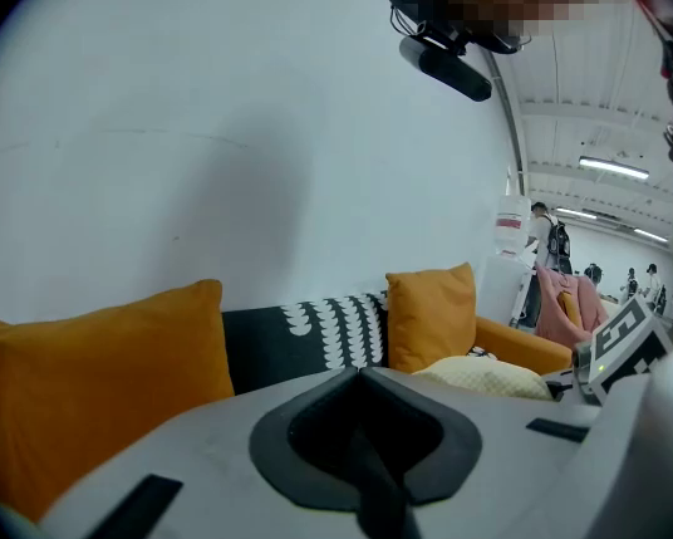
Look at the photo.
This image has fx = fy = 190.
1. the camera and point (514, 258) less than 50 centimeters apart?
no
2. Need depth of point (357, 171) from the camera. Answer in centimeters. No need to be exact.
About 42 centimeters from the camera.
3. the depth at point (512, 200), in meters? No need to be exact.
Approximately 0.96 meters.
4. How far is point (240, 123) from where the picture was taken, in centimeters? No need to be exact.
26 centimeters.
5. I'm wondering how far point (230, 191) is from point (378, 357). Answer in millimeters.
Roughly 480 millimeters in a straight line.
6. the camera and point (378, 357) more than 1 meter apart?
no
